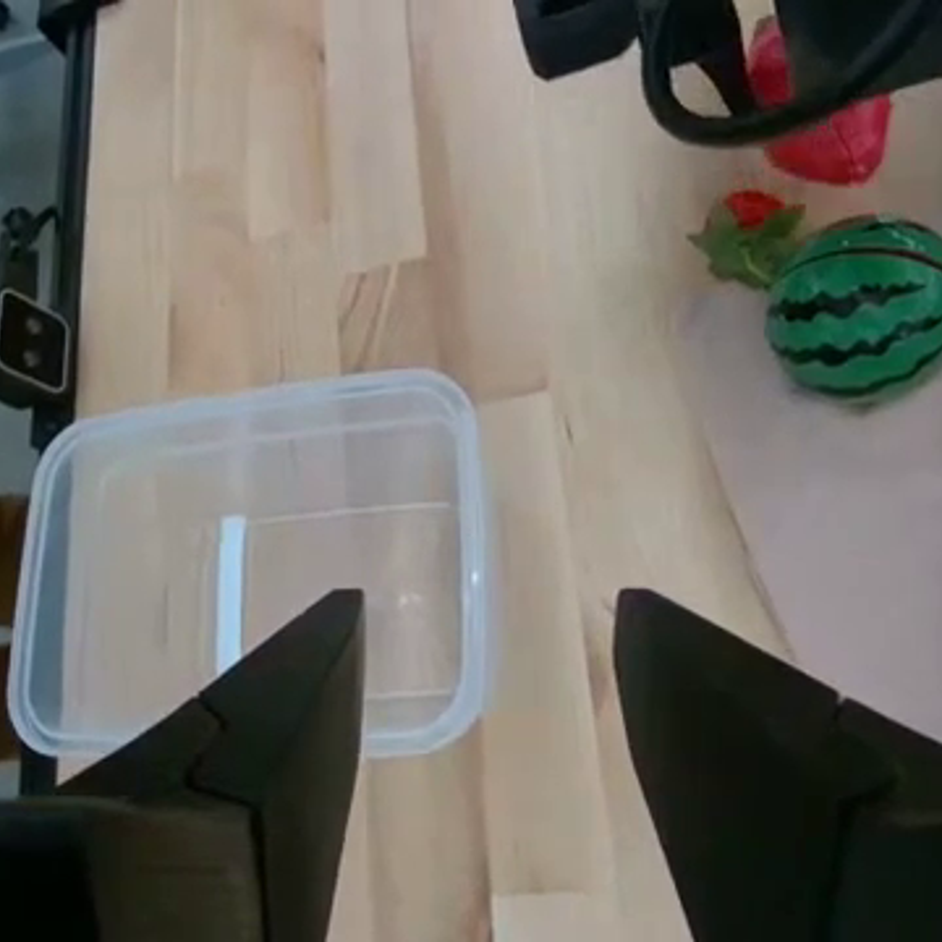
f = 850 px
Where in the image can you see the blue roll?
No blue roll visible
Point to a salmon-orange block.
Not visible
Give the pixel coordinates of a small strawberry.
x=747, y=236
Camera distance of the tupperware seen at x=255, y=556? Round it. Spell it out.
Thirty-eight centimetres
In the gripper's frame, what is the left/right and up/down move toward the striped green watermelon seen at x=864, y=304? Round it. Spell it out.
Right by thirteen centimetres, up by one centimetre
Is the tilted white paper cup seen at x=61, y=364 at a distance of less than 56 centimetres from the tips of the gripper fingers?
Not in this picture
